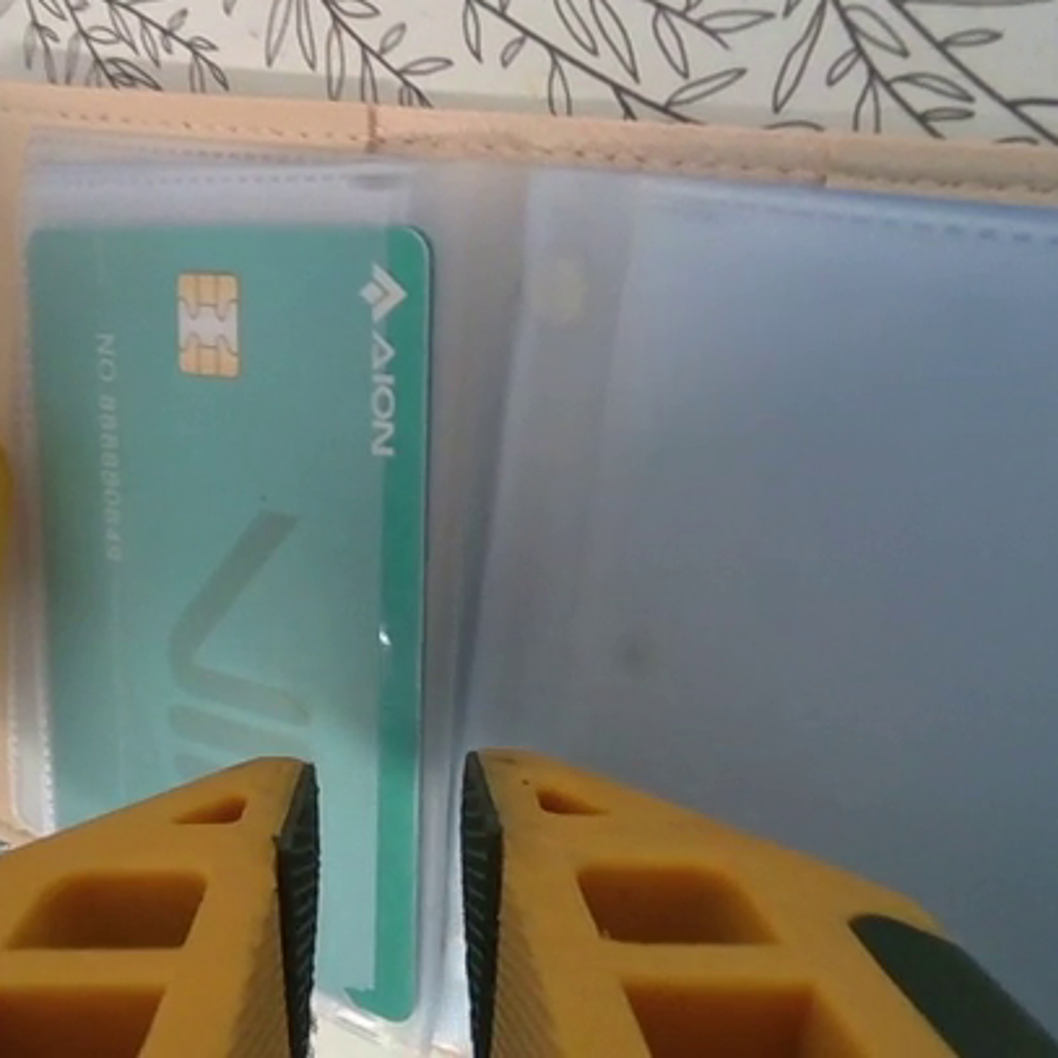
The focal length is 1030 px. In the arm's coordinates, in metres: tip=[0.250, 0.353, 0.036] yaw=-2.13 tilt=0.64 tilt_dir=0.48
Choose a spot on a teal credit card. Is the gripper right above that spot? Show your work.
Teal credit card: at (230, 388)
Spot straight below the gripper: (463, 747)
Error right in the picture ≈ -0.027 m
Error up in the picture ≈ 0.036 m
Picture right, in the arm's axes = (cos(yaw), sin(yaw)) = (cos(-2.13), sin(-2.13)) = (-0.531, -0.848)
Picture up, in the arm's axes = (-sin(yaw), cos(yaw)) = (0.848, -0.531)
Move = error right * picture right + error up * picture up = -0.027 * (-0.531, -0.848) + 0.036 * (0.848, -0.531) = (0.045, 0.004) m
Target = tip + move = (0.250, 0.353) + (0.045, 0.004) = (0.295, 0.357) m
Distance to move = sqrt(0.045^2 + 0.004^2) = 0.045 m
Lined up (within 0.02 m)? 0.045 >= 0.02, so no
